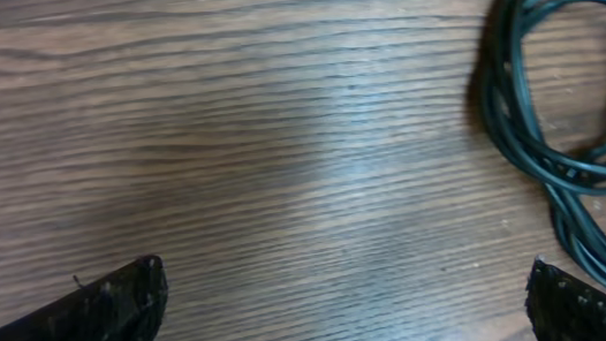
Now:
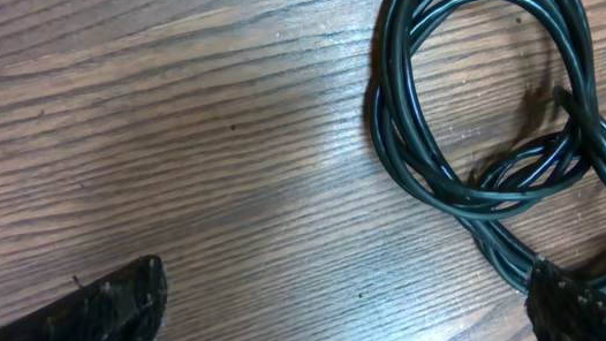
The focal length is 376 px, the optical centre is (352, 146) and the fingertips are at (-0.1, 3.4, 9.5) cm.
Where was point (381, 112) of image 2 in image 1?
[493, 92]
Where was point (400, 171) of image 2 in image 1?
[511, 144]
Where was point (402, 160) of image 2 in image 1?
[513, 135]
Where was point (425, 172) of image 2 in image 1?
[534, 146]
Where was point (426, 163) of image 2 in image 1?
[535, 139]
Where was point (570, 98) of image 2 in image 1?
out of view
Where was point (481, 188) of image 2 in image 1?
[588, 162]
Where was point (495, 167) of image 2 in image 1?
[587, 155]
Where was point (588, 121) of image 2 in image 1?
out of view
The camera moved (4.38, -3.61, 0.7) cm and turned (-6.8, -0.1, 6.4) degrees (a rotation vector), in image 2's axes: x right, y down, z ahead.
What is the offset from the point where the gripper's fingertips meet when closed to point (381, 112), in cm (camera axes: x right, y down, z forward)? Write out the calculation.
Same point in image 1: (493, 92)
Lens distortion: small
Without the rotation = (493, 92) rotated by (6.8, 0.1, -6.4) degrees = (488, 29)
Disparity in x = 488 - 381 = 107 px
Pixels from centre = 488 - 352 = 136 px
Depth = (focal length * move right - pixels from centre * move ahead) / disparity = (376 * 4.38 - 136 * 0.7) / 107 = (1646.88 - 95.2) / 107 = 1551.68 / 107 = 14.5 cm
Right of the camera = (x - centre x) * depth / focal length = (381 - 352) * 14.5 / 376 = 1.1 cm
Down from the camera = (y - centre y) * depth / focal length = (112 - 146) * 14.5 / 376 = -1.3 cm
From the fingertips = (right, down, depth) - fingertips = (1.1, -1.3, 14.5) - (-0.1, 3.4, 9.5) = (1.2, -4.7, 5.0) cm
Would closing now pinch that exact spot? no
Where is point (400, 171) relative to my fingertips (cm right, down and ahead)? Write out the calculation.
Same point in image 1: (511, 144)
Lens distortion: small
Without the rotation = (511, 144) rotated by (6.8, 0.1, -6.4) degrees = (510, 81)
Disparity in x = 510 - 400 = 110 px
Pixels from centre = 510 - 352 = 158 px
Depth = (focal length * move right - pixels from centre * move ahead) / disparity = (376 * 4.38 - 158 * 0.7) / 110 = (1646.88 - 110.6) / 110 = 1536.28 / 110 = 14.0 cm
Right of the camera = (x - centre x) * depth / focal length = (400 - 352) * 14.0 / 376 = 1.8 cm
Down from the camera = (y - centre y) * depth / focal length = (171 - 146) * 14.0 / 376 = 0.9 cm
From the fingertips = (right, down, depth) - fingertips = (1.8, 0.9, 14.0) - (-0.1, 3.4, 9.5) = (1.9, -2.5, 4.5) cm
Would closing now pinch that exact spot? no
